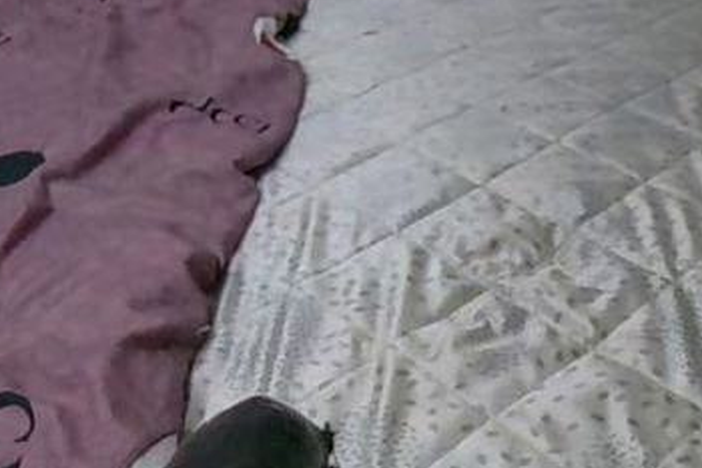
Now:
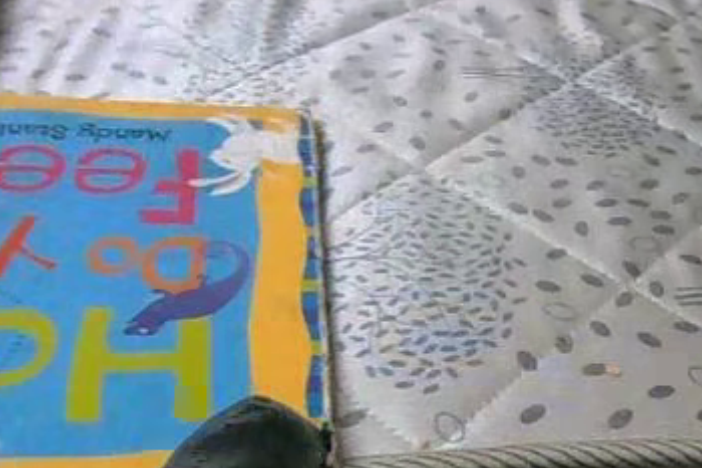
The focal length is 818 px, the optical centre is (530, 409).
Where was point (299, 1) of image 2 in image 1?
[403, 414]
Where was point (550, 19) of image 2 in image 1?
[602, 426]
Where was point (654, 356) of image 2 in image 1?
out of view
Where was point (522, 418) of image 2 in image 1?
out of view
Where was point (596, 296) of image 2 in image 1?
out of view
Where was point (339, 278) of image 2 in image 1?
out of view
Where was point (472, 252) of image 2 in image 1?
out of view
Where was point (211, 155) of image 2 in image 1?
out of view
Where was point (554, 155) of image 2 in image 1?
out of view
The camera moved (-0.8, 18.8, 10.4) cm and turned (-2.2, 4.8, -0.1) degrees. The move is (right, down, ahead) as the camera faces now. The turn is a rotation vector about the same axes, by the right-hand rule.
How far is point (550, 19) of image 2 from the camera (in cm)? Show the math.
Match in image 1: (602, 426)
Lens distortion: small
With the camera's turn undone = (602, 426) rotated by (2.2, -4.8, 0.1) degrees = (533, 395)
Parallax in y = 395 − 19 = 376 px
Pixels from centre = 395 − 409 = -14 px
Depth = (focal length × move down − pixels from centre × move ahead) ÷ parallax = (818 × 18.8 − (-14) × 10.4) ÷ 376 = (15378.4 − (-145.6)) ÷ 376 = 15524 ÷ 376 = 41.3 cm
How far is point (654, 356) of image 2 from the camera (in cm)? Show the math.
Match in image 1: out of view, so can't triangulate
Depth by eye ≈ 26.9 cm
